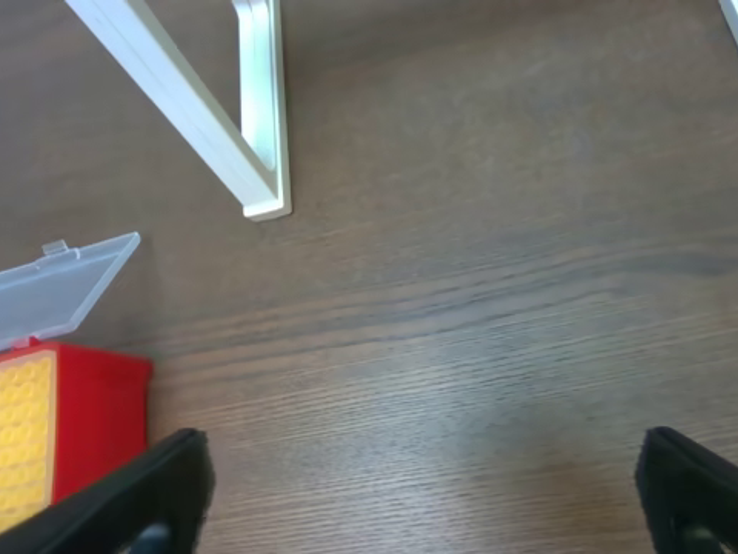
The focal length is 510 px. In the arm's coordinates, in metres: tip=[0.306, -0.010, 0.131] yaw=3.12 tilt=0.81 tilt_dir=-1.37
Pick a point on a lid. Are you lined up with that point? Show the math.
Lid: at (34, 293)
Going straight down, the gripper lands at: (495, 436)
Error right in the picture ≈ -0.291 m
Error up in the picture ≈ 0.080 m
Picture right, in the arm's axes = (cos(yaw), sin(yaw)) = (cos(3.12), sin(3.12)) = (-1.000, 0.022)
Picture up, in the arm's axes = (-sin(yaw), cos(yaw)) = (-0.022, -1.000)
Move = error right · picture right + error up · picture up = -0.291 · (-1.000, 0.022) + 0.080 · (-0.022, -1.000) = (0.289, -0.086) m
New position = tip + move = (0.306, -0.010) + (0.289, -0.086) = (0.595, -0.096) m
Length of the move = √(0.289² + (-0.086)²) = 0.302 m
Lined up (within 0.02 m)? 0.302 ≥ 0.02, so no
